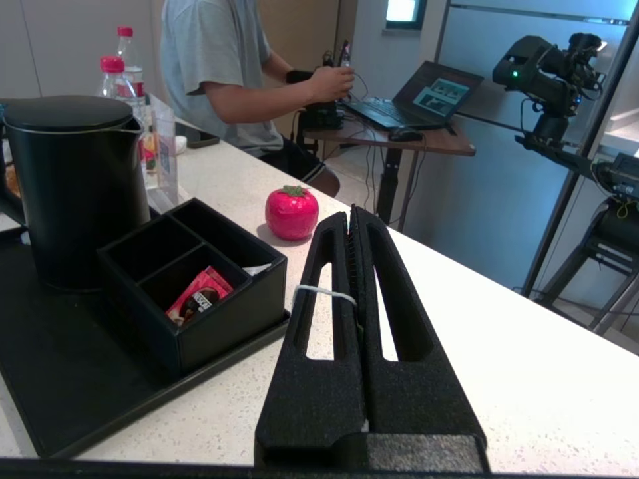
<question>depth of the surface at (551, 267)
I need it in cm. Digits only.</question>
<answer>150.6</answer>
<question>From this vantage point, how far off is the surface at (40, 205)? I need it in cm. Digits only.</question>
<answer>42.6</answer>
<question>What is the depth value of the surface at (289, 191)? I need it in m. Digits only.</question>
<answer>0.598</answer>
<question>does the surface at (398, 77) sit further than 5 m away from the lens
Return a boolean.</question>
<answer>false</answer>
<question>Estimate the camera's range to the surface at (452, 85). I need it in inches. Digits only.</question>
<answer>54.7</answer>
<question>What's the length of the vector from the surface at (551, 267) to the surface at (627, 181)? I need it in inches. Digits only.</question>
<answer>24.9</answer>
